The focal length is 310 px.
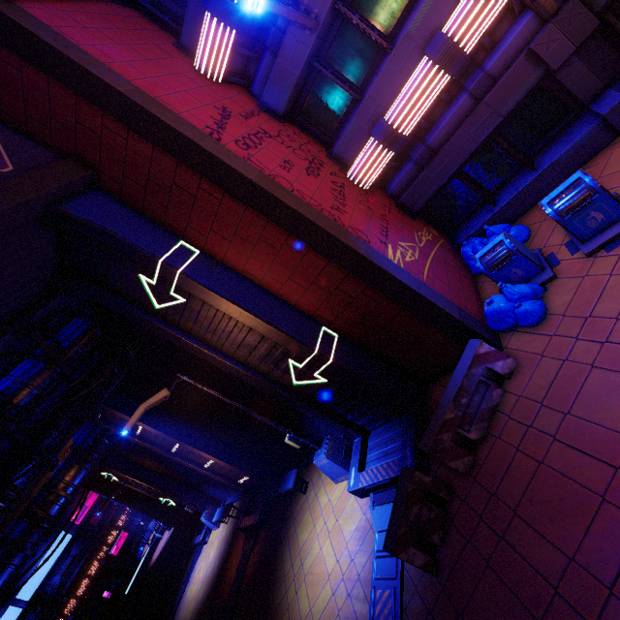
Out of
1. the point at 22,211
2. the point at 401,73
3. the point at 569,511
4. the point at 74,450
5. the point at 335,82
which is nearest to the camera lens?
the point at 569,511

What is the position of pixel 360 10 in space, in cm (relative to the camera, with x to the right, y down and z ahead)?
(119, -704, 728)

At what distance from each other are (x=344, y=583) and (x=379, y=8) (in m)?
13.3

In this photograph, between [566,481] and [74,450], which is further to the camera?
[74,450]

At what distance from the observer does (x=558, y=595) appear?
3932 mm

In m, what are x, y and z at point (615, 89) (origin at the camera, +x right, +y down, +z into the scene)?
(6.69, -4.83, 6.79)

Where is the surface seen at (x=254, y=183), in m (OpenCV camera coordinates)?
(-1.01, -2.30, 5.65)

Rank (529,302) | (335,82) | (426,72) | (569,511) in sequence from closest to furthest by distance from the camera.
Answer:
(569,511), (529,302), (426,72), (335,82)

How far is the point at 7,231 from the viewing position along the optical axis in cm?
527

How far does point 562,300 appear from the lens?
614 cm

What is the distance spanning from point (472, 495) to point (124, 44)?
11.4 meters

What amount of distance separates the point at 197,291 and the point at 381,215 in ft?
16.5

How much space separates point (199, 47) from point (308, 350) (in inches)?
305

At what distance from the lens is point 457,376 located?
6.27m

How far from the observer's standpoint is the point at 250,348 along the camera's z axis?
793 centimetres

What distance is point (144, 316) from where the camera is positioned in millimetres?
7801

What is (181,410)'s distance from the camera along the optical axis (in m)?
12.5

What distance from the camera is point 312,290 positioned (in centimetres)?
718

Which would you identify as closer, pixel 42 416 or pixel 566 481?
pixel 566 481

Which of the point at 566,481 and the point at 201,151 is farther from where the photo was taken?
the point at 201,151

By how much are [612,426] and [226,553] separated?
53.6 feet

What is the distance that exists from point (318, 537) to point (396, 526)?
451 centimetres

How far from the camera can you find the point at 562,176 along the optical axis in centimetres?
786
